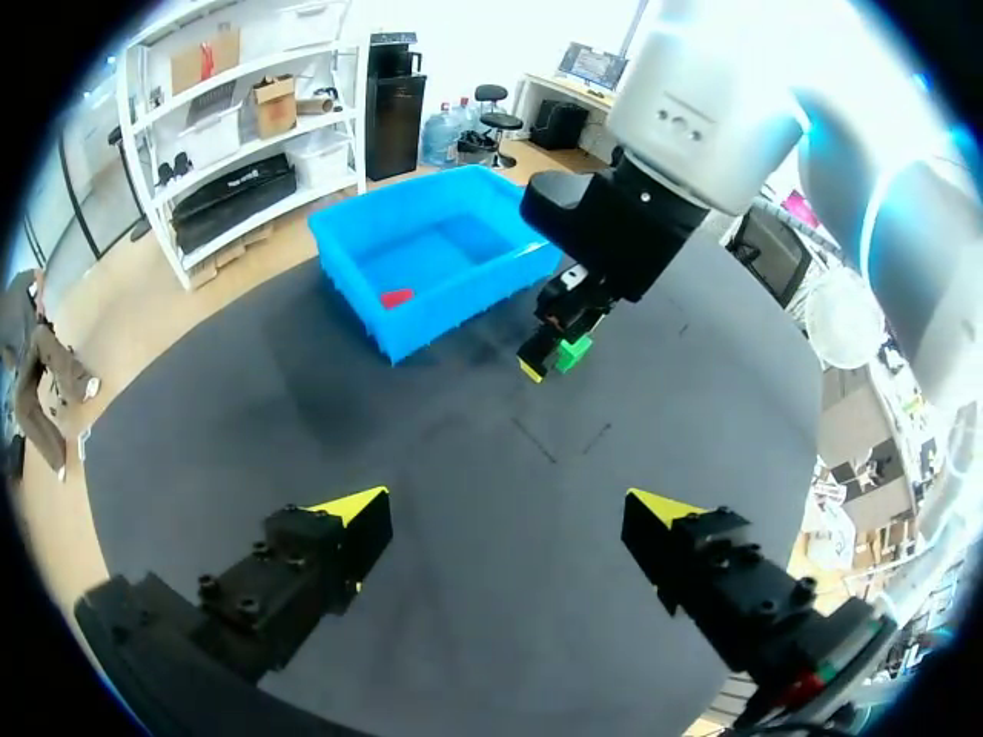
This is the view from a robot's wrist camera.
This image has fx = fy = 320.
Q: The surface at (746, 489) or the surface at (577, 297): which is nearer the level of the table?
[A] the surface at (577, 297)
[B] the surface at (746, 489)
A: [B]
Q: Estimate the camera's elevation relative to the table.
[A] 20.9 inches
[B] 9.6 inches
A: [B]
